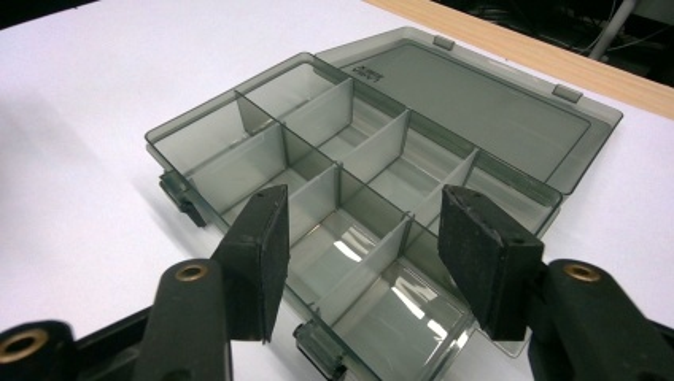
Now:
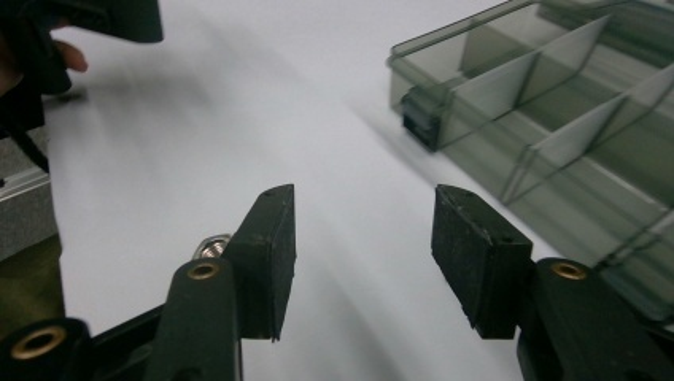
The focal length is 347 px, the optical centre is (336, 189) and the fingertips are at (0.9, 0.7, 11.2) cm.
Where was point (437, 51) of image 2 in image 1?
[203, 126]
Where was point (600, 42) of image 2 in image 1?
[355, 97]
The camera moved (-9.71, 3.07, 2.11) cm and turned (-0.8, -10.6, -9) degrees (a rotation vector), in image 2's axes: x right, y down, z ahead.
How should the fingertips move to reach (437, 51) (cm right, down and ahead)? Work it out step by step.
In image 1: (203, 126)
Lens distortion: small
Corrected for the turn = (203, 126) rotated by (0.8, 10.6, 9) degrees = (283, 110)
Shift in x = 283 - 437 = -154 px
Pixels from centre = 283 - 336 = -53 px
Depth = (focal length · move right - pixels from centre · move ahead) / shift = (347 · (-9.71) - (-53) · 2.11) / (-154) = (-3369.37 - (-111.83)) / (-154) = -3257.54 / (-154) = 21.2 cm
Right of the camera = (x - centre x) · depth / focal length = (437 - 336) · 21.2 / 347 = 6.2 cm
Down from the camera = (y - centre y) · depth / focal length = (51 - 189) · 21.2 / 347 = -8.4 cm
From the fingertips = (right, down, depth) - fingertips = (6.2, -8.4, 21.2) - (0.9, 0.7, 11.2) = (5.3, -9.1, 10.0) cm
Would the fingertips close on that exact spot? no
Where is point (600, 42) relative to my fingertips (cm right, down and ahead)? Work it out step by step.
In image 1: (355, 97)
Lens distortion: small
Corrected for the turn = (355, 97) rotated by (0.8, 10.6, 9) degrees = (436, 98)
Shift in x = 436 - 600 = -164 px
Pixels from centre = 436 - 336 = 100 px
Depth = (focal length · move right - pixels from centre · move ahead) / shift = (347 · (-9.71) - 100 · 2.11) / (-164) = (-3369.37 - 211) / (-164) = -3580.37 / (-164) = 21.8 cm
Right of the camera ≈ 16.8 cm
Down from the camera ≈ -9.4 cm
From the fingertips = (right, down, depth) - fingertips = (16.8, -9.4, 21.8) - (0.9, 0.7, 11.2) = (15.9, -10.1, 10.6) cm
Would the fingertips close on that exact spot? no
